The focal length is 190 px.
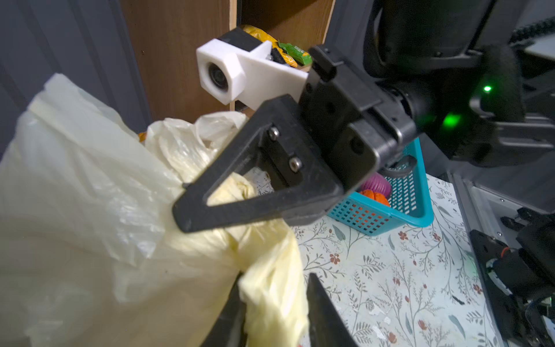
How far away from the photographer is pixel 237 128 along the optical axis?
4.43 inches

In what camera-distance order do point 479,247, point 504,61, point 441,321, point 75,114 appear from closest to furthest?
point 75,114 → point 504,61 → point 441,321 → point 479,247

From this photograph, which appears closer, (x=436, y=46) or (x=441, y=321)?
(x=436, y=46)

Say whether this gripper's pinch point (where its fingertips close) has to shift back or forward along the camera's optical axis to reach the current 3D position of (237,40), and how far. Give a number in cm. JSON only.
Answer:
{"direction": "forward", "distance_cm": 5.1}

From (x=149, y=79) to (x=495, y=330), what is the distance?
28.85 inches

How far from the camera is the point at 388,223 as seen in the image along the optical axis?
319mm

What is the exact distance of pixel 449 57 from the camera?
11.8cm

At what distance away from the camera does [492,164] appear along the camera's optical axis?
13.9 centimetres

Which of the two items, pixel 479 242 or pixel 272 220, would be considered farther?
pixel 479 242

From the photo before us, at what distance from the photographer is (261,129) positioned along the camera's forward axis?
0.108m

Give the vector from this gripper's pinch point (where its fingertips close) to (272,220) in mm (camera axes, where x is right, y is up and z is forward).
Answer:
(-2, 29, 3)

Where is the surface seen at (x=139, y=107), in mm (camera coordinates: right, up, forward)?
(-314, 141, 442)

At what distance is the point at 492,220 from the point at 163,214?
695 mm

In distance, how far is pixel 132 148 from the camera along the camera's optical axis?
0.305 ft

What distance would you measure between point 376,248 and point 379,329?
123mm

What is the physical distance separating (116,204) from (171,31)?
321 mm

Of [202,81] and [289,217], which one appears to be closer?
[289,217]

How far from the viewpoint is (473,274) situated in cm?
35.7

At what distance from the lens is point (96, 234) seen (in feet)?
0.280

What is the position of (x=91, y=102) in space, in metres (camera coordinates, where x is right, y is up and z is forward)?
(-0.089, 0.032, 0.093)

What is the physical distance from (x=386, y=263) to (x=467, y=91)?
11.85 inches

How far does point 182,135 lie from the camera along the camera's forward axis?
0.107 m

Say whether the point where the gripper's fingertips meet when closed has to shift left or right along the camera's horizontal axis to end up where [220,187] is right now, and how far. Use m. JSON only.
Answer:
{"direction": "left", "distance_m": 0.029}

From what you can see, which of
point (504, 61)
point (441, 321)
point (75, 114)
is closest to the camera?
point (75, 114)

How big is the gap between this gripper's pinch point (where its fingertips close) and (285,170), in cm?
5.5

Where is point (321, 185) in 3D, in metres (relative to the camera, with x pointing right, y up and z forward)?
(0.021, -0.005, 0.094)

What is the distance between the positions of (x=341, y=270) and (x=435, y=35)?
0.307 m
